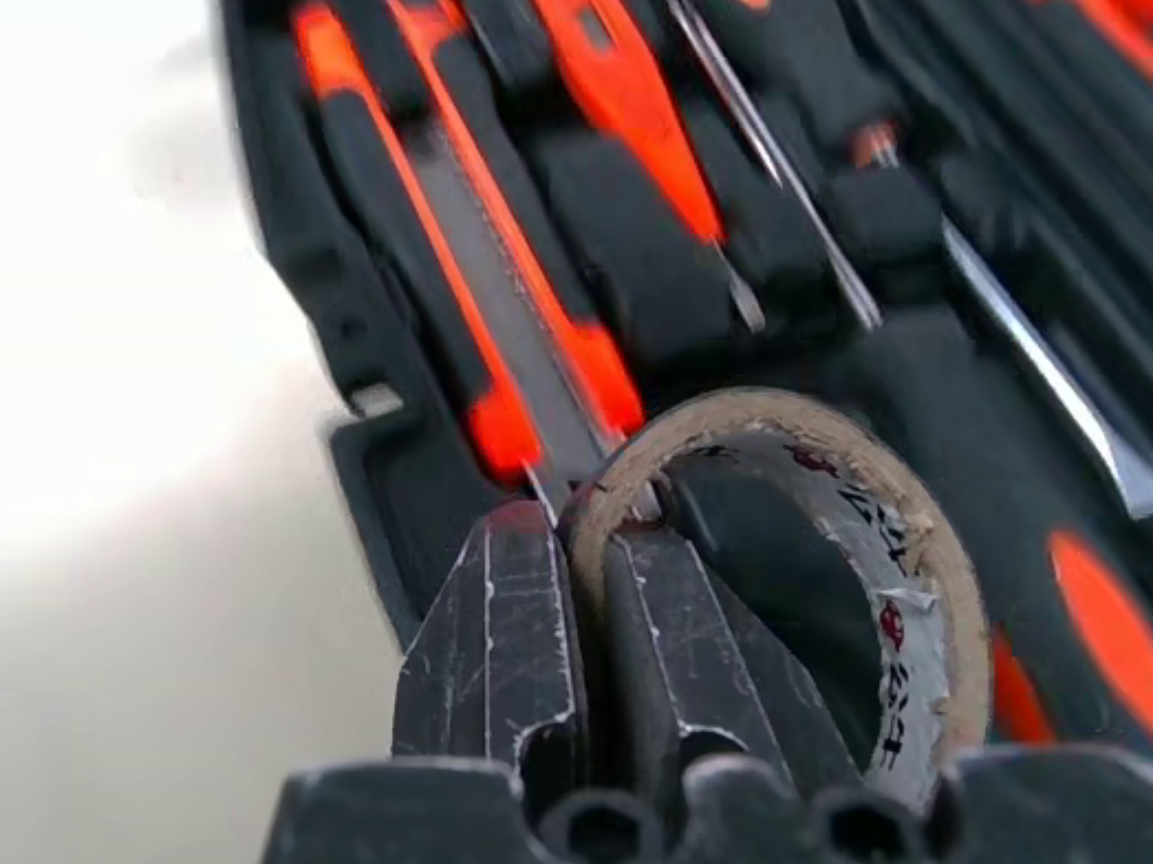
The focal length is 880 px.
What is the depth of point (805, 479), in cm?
10.9
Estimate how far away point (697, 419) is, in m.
0.096
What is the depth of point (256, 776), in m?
0.141
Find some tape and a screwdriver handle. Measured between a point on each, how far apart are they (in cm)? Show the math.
Tape: at (774, 437), depth ≈ 10.1 cm
Screwdriver handle: at (1083, 657), depth ≈ 12.4 cm
Gap in the image plane ≈ 5.9 cm
Depth gap = 12.4 − 10.1 = 2.3 cm
Total distance = √(gap in the image plane² + depth gap²) = √(5.9² + 2.3²) = 6.3 cm
